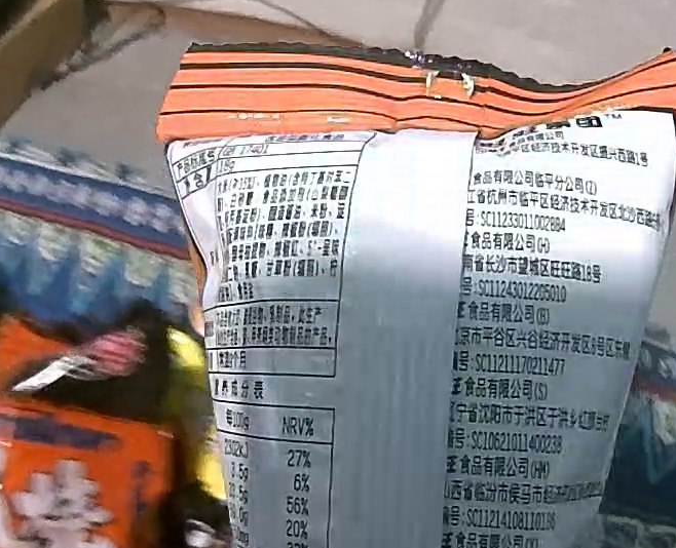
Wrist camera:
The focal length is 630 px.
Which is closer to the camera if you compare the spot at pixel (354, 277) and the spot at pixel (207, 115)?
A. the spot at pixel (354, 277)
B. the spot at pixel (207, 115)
A

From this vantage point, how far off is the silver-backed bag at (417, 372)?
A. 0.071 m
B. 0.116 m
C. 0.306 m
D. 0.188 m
A

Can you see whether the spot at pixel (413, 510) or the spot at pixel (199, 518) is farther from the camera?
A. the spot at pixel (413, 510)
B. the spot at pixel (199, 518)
B

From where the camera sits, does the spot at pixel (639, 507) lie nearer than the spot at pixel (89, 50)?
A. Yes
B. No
A

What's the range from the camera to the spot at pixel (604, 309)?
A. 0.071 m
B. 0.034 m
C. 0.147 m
A

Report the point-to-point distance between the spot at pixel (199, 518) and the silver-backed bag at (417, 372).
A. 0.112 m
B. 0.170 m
B

